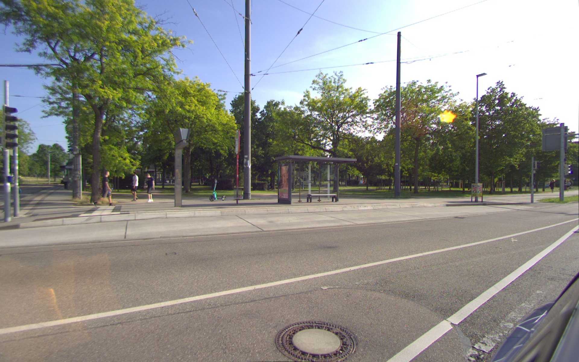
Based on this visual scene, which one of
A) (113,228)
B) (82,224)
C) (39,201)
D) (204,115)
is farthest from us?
(204,115)

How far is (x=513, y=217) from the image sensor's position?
12.8 meters

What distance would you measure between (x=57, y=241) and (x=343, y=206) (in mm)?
11105

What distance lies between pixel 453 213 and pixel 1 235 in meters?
16.5

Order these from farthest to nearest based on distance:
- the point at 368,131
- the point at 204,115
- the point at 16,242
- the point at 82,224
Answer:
1. the point at 368,131
2. the point at 204,115
3. the point at 82,224
4. the point at 16,242

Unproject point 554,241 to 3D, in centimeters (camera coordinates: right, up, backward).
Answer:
(678, -155, -754)

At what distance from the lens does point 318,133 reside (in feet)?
97.4

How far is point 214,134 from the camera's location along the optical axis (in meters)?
27.7

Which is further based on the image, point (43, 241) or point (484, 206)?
point (484, 206)

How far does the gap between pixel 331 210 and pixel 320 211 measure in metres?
0.76

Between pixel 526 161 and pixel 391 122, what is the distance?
18.1 metres

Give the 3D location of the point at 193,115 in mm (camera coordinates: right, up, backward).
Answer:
(-7708, 4988, -25132)

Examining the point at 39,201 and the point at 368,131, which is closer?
the point at 39,201

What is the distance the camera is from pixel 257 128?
4899cm

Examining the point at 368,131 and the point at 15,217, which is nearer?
the point at 15,217

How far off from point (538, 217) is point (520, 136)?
2994 centimetres

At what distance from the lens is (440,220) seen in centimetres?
1177

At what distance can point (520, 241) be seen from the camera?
765 cm

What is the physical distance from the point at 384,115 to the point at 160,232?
3419 centimetres

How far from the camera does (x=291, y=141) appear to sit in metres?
34.7

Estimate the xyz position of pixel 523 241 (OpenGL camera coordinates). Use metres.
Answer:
(6.05, -1.57, -7.61)

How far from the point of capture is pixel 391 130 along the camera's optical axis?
31.5 m

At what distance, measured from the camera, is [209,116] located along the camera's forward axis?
87.7 feet
